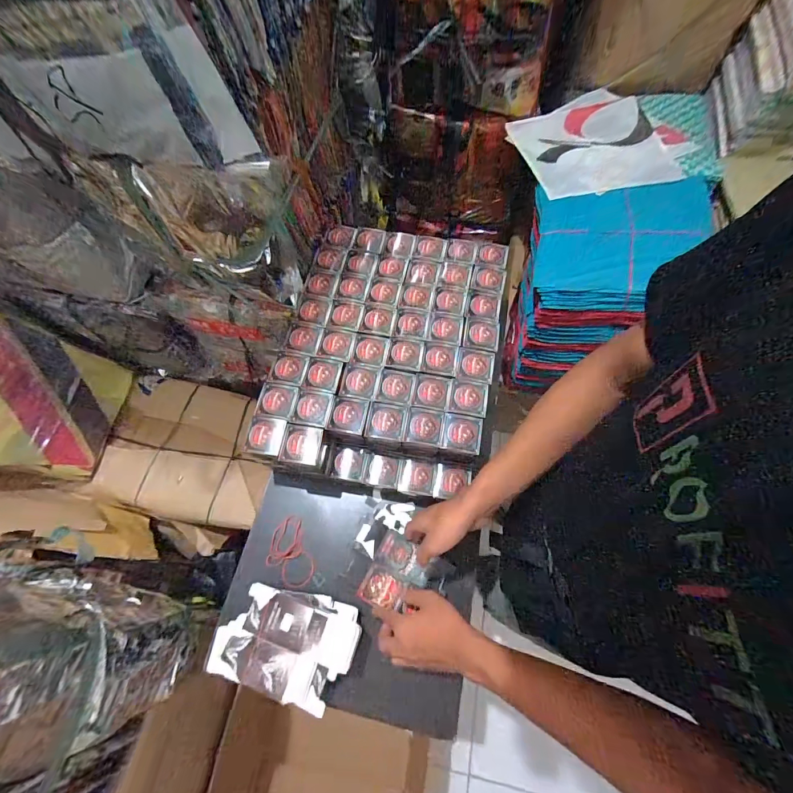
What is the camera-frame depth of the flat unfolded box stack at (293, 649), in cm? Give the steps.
Opposite edges: (222, 625), (345, 675)
Real size across the view ≈ 19.7 cm
Size in the image = √((345 - 222)² + (675 - 625)²) = 133 px
Focal length ≈ 360 px
Distance from the camera = focal length × real size / size in the image = 360 × 19.7 / 133 = 53.3 cm
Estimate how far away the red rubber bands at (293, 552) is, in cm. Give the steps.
Opposite edges: (281, 522), (301, 589)
Real size across the view ≈ 12.1 cm
Size in the image = √((301 - 281)² + (589 - 522)²) = 70 px
Distance from the camera = focal length × real size / size in the image = 360 × 12.1 / 70 = 62.2 cm
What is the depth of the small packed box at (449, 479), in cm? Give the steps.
Opposite edges: (434, 481), (469, 480)
Real size across the view ≈ 5.9 cm
Size in the image = √((469 - 434)² + (481 - 480)²) = 35 px
Distance from the camera = focal length × real size / size in the image = 360 × 5.9 / 35 = 60.7 cm
